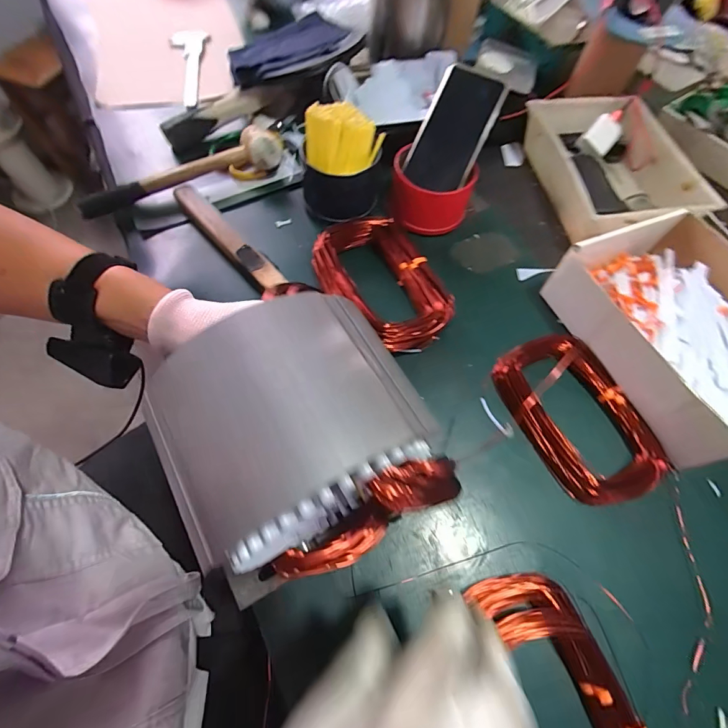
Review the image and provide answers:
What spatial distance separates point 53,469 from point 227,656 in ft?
0.812

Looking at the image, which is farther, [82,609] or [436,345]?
[436,345]

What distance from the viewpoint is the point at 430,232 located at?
19.89 inches

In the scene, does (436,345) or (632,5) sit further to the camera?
(632,5)

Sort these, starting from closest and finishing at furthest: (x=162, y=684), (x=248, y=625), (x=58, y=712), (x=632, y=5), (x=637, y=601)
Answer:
1. (x=58, y=712)
2. (x=162, y=684)
3. (x=637, y=601)
4. (x=248, y=625)
5. (x=632, y=5)

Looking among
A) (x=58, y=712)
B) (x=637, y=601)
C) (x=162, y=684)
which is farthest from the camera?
(x=637, y=601)

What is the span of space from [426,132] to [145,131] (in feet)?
1.495

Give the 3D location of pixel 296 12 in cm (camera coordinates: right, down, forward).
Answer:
(-12.0, -62.4, 68.2)

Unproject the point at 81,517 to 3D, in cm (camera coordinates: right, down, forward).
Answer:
(-23.3, 12.6, 31.6)

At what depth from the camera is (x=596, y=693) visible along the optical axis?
0.285 meters

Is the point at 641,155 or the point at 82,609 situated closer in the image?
the point at 82,609

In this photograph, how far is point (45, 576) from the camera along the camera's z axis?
0.266 meters

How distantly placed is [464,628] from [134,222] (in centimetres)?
54.6

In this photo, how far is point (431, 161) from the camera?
49.4cm

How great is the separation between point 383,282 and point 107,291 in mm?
294

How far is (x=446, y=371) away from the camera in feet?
1.393

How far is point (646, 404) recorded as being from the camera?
1.261ft

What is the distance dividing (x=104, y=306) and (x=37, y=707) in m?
0.252

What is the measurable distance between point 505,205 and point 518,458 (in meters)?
0.365

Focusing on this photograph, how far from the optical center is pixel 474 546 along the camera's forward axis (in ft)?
1.133

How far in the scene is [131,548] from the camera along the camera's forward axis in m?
0.333

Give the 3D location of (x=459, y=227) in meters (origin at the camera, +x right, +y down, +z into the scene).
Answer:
(0.129, -0.185, 0.518)

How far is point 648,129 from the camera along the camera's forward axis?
0.546 m
